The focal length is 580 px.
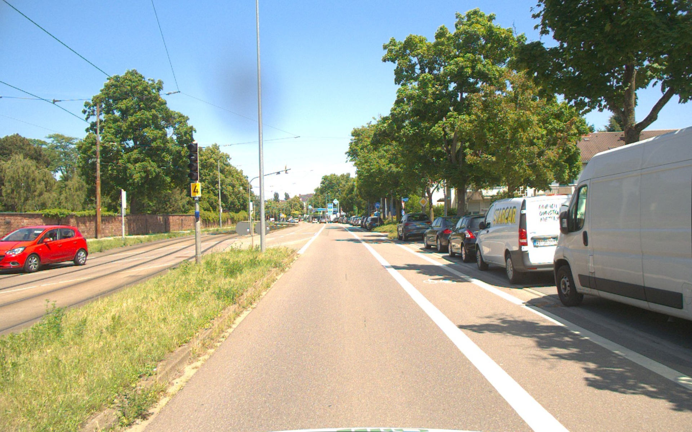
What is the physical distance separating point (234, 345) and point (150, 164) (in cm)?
5293

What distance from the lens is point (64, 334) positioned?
6.75m

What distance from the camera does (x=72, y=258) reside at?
21.3 metres

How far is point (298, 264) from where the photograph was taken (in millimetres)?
18522

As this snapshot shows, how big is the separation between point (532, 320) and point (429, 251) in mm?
16689

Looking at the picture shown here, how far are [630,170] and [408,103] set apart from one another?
23.4 metres

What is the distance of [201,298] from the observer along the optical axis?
917 centimetres

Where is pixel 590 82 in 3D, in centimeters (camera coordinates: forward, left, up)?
(1415, -582, 301)

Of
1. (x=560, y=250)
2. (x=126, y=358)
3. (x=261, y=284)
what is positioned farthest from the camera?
(x=261, y=284)

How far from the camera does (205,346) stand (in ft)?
21.5

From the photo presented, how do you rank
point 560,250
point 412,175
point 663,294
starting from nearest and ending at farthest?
point 663,294
point 560,250
point 412,175

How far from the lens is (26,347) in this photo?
6.31 m

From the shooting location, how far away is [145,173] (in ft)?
192

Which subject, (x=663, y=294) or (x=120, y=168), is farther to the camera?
(x=120, y=168)

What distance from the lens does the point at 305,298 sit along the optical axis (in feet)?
35.0

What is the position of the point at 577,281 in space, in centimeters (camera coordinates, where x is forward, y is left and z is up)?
(963, -373, -109)

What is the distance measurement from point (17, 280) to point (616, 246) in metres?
15.7

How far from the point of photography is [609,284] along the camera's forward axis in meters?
8.51

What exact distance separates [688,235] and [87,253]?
68.4ft

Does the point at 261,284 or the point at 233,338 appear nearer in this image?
the point at 233,338

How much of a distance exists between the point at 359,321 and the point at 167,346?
3.16 metres

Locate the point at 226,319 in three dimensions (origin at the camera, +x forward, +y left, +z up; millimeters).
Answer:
(7989, 1716, -1397)
